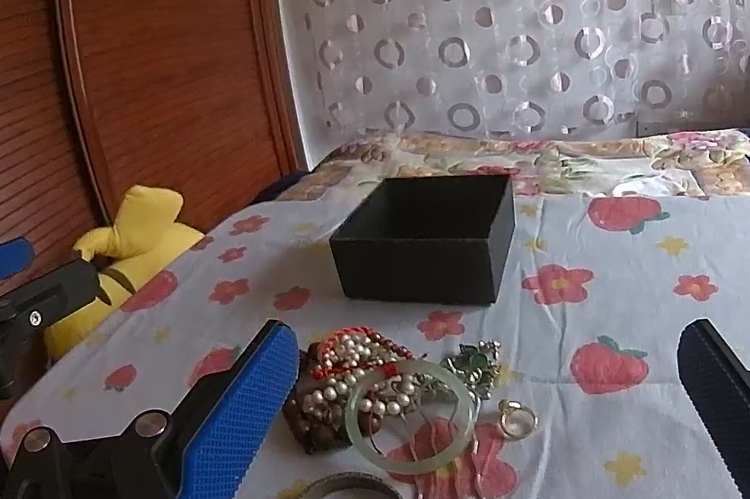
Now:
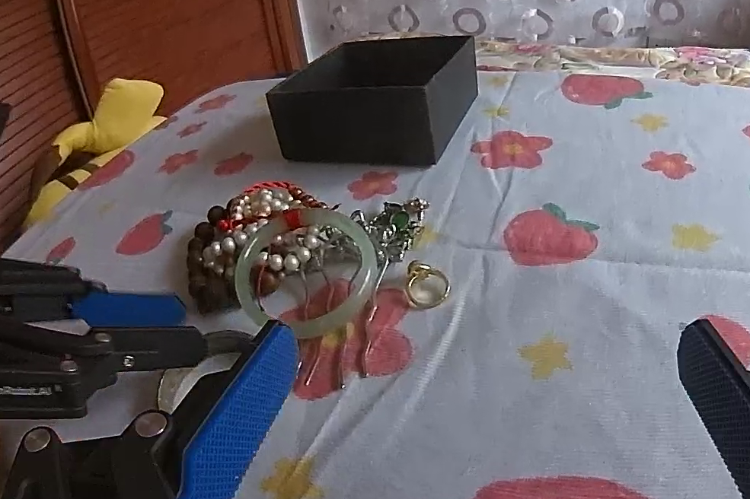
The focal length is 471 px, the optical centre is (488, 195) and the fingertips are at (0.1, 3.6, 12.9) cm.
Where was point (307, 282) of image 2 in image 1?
[406, 421]
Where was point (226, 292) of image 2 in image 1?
[334, 435]
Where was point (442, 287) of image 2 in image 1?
[530, 419]
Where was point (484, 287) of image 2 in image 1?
[565, 417]
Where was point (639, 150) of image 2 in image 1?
[667, 275]
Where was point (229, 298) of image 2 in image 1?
[338, 440]
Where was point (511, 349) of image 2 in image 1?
[597, 466]
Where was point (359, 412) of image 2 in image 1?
out of view
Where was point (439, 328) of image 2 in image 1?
[535, 454]
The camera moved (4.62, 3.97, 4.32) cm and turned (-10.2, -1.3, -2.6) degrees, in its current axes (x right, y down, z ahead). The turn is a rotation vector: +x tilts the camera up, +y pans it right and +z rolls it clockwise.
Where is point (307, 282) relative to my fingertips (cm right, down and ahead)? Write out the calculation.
In image 1: (406, 421)
Lens distortion: large, but it has little effect on this depth
Corrected for the turn = (406, 421) rotated by (10.2, 1.3, 2.6) degrees = (414, 321)
Shift in x = 414 - 307 = 107 px
Pixels from centre = 414 - 488 = -74 px
Depth = (focal length · move right - pixels from centre · move ahead) / shift = (471 · 4.62 - (-74) · 4.32) / 107 = (2176.02 - (-319.68)) / 107 = 2495.7 / 107 = 23.3 cm
Right of the camera ≈ -9.6 cm
Down from the camera ≈ 4.6 cm
From the fingertips = (right, down, depth) - fingertips = (-9.6, 4.6, 23.3) - (0.1, 3.6, 12.9) = (-9.7, 1.0, 10.4) cm
Is that point where the fingertips would close? no
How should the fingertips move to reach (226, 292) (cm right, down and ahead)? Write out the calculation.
In image 1: (334, 435)
Lens distortion: too large to triangulate
Depth ≈ 21.0 cm
Right of the camera ≈ -13.4 cm
Down from the camera ≈ 5.0 cm
From the fingertips = (right, down, depth) - fingertips = (-13.4, 5.0, 21.0) - (0.1, 3.6, 12.9) = (-13.5, 1.4, 8.1) cm
Is that point where the fingertips would close? no
